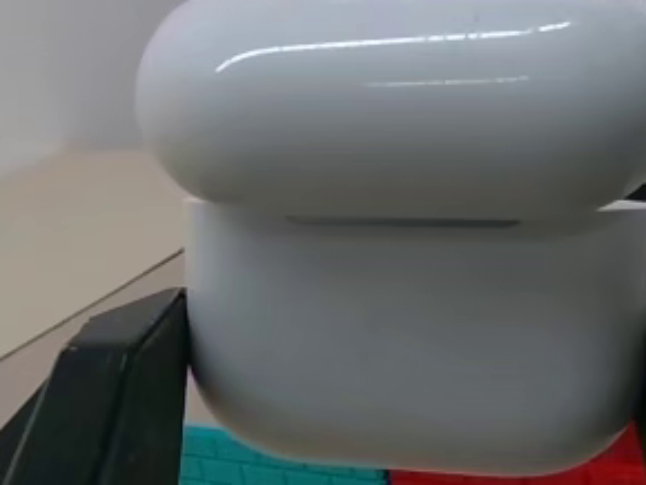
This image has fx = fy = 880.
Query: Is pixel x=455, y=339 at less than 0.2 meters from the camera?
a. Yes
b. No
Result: a. Yes
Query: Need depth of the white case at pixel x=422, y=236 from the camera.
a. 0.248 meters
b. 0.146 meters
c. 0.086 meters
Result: c. 0.086 meters
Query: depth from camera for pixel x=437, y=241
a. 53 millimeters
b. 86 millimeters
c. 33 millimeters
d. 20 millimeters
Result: b. 86 millimeters
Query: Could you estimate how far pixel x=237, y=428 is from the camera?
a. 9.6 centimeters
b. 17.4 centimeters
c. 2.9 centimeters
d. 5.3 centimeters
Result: a. 9.6 centimeters
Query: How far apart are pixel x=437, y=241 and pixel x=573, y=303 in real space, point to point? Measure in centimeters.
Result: 1.5 centimeters
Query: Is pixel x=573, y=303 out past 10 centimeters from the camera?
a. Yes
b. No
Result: b. No
